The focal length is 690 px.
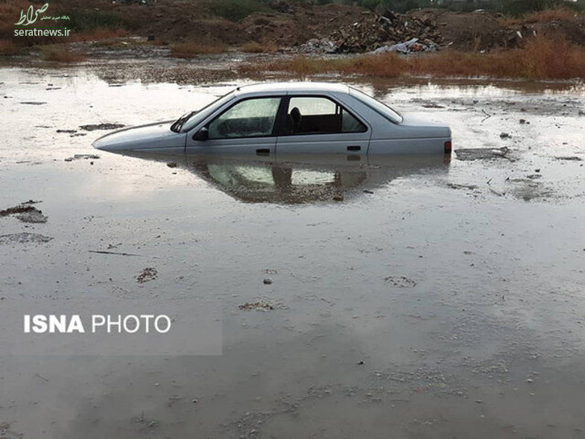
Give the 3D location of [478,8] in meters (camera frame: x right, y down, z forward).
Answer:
(19.76, -22.37, 72.81)

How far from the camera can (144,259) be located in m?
6.61

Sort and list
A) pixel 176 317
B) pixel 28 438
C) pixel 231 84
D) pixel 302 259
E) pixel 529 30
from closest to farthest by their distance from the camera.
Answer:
pixel 28 438, pixel 176 317, pixel 302 259, pixel 231 84, pixel 529 30

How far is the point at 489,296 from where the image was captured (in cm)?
586

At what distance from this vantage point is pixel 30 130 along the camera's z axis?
13.3 metres

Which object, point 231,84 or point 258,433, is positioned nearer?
point 258,433

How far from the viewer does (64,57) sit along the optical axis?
32250mm

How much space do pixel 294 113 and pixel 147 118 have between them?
611cm

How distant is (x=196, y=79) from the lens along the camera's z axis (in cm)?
2470

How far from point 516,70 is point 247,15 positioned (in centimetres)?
4144

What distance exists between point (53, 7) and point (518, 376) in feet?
197

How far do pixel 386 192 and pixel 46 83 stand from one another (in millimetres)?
16562

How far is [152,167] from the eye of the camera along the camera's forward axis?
991 centimetres

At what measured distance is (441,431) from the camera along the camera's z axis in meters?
4.05

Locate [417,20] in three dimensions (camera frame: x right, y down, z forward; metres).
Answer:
(8.15, -12.95, 44.69)

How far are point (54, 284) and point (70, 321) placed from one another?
2.59 ft

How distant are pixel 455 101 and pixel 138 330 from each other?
14.7 metres

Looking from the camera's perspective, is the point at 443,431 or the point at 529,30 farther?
the point at 529,30

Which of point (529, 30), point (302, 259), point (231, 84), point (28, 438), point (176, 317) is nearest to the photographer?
point (28, 438)

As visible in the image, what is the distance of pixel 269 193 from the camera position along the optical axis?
8836 mm

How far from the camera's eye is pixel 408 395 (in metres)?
4.41

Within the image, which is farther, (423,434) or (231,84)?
(231,84)

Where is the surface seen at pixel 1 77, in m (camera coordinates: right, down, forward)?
(-10.32, -5.03, 24.38)
